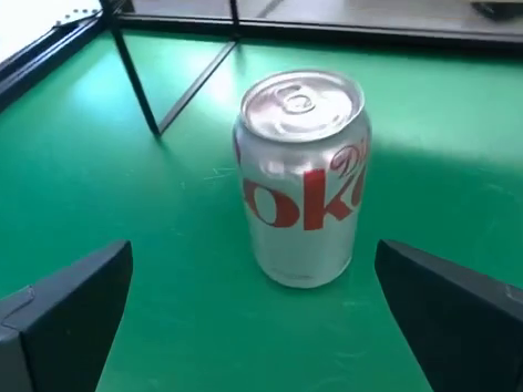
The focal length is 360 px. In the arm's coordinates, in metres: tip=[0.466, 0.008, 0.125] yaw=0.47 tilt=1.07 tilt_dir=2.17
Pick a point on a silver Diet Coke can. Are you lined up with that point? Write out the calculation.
Silver Diet Coke can: at (303, 176)
Going straight down, the gripper lands at: (294, 366)
Error right in the picture ≈ 0.018 m
Error up in the picture ≈ 0.051 m
Picture right, in the arm's axes = (cos(yaw), sin(yaw)) = (cos(0.47), sin(0.47)) = (0.892, 0.453)
Picture up, in the arm's axes = (-sin(yaw), cos(yaw)) = (-0.453, 0.892)
Move = error right × picture right + error up × picture up = 0.018 × (0.892, 0.453) + 0.051 × (-0.453, 0.892) = (-0.007, 0.054) m
Goal = tip + move = (0.466, 0.008) + (-0.007, 0.054) = (0.459, 0.062) m
Length of the move = √((-0.007)² + 0.054²) = 0.054 m
Lined up (within 0.02 m)? 0.054 ≥ 0.02, so no
